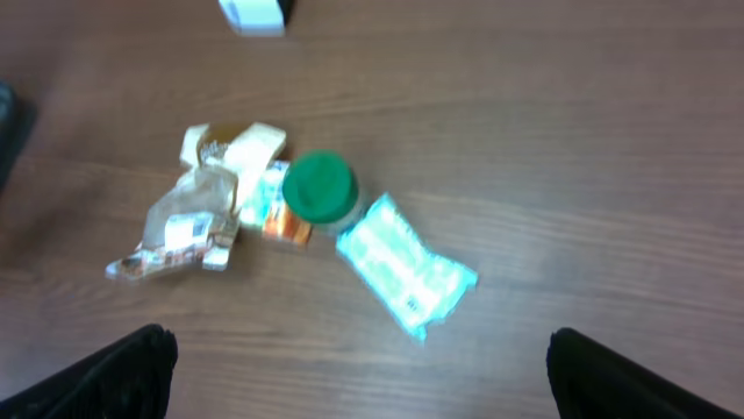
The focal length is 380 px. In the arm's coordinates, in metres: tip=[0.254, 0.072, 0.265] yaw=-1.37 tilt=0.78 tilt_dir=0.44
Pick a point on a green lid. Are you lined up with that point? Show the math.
Green lid: at (319, 187)
Going straight down, the gripper lands at: (436, 339)
Error right in the picture ≈ -0.091 m
Error up in the picture ≈ 0.125 m
Picture right, in the arm's axes = (cos(yaw), sin(yaw)) = (cos(-1.37), sin(-1.37)) = (0.199, -0.980)
Picture up, in the arm's axes = (-sin(yaw), cos(yaw)) = (0.980, 0.199)
Move = error right * picture right + error up * picture up = -0.091 * (0.199, -0.980) + 0.125 * (0.980, 0.199) = (0.104, 0.114) m
Goal = tip + move = (0.254, 0.072) + (0.104, 0.114) = (0.358, 0.186) m
Length of the move = sqrt(0.104^2 + 0.114^2) = 0.154 m
Lined up (within 0.02 m)? 0.154 >= 0.02, so no
